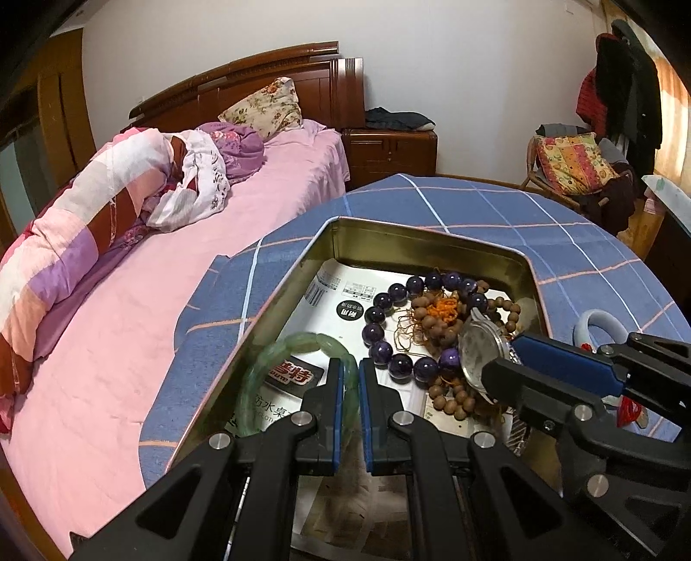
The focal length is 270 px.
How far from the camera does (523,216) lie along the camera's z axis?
0.275 m

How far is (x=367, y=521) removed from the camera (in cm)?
9.0

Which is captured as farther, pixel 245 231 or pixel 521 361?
pixel 245 231

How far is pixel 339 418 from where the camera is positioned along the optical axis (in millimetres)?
81

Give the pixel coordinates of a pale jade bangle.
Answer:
(600, 324)

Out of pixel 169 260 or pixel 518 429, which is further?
pixel 169 260

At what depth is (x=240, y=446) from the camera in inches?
2.68

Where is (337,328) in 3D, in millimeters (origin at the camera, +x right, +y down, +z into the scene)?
(-7, 20, 174)

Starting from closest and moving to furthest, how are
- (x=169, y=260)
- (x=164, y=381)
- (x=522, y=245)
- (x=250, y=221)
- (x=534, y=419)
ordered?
(x=534, y=419), (x=164, y=381), (x=522, y=245), (x=169, y=260), (x=250, y=221)

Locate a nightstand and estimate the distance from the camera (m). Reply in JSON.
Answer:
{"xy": [393, 151], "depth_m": 1.324}

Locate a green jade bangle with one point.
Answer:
(298, 345)

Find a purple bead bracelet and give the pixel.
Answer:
(380, 332)

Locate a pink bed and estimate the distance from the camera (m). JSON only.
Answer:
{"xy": [173, 268], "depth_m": 0.489}

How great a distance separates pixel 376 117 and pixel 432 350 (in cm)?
167.2

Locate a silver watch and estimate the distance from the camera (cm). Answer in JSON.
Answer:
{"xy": [475, 354], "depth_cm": 11.4}

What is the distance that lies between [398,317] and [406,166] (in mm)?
1452

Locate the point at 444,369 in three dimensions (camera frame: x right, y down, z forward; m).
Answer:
(0.052, 0.039, 0.134)

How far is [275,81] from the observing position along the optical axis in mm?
1116

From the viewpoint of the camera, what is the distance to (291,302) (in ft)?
0.516

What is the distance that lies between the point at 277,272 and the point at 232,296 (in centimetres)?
4.2

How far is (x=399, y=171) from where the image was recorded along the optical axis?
140.0 centimetres

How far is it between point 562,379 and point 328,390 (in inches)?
3.99

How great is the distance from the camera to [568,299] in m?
0.182
